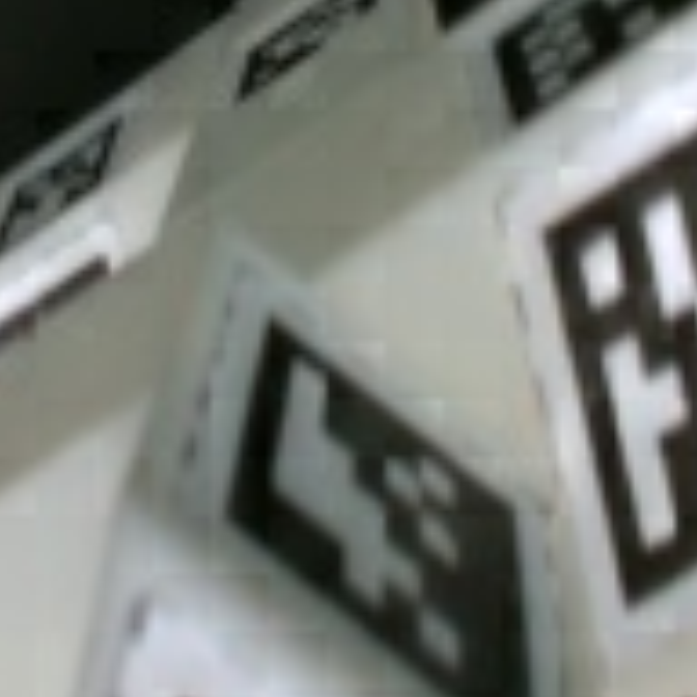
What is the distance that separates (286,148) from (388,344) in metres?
0.03

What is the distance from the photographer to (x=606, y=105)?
9.8 cm

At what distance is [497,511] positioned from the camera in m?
0.09

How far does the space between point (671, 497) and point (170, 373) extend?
0.05 m

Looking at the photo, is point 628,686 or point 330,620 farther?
point 628,686

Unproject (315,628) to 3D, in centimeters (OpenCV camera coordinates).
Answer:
(-0.2, 0.9, 7.0)

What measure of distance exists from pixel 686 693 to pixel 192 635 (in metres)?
0.06

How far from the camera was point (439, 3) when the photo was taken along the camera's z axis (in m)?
0.19

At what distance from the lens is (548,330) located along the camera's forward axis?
0.330ft

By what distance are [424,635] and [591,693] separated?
0.045 ft

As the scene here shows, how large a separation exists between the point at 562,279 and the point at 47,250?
3.83 inches

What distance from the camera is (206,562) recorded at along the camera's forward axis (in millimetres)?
68

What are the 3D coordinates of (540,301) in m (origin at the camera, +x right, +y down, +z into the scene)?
(0.017, -0.002, 0.100)

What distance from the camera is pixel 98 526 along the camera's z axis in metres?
0.10

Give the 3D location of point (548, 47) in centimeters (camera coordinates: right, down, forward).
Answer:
(1.9, -1.6, 10.9)

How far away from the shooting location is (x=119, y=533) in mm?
67

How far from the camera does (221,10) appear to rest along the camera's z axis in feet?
0.62

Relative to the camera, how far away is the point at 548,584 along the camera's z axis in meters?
0.09
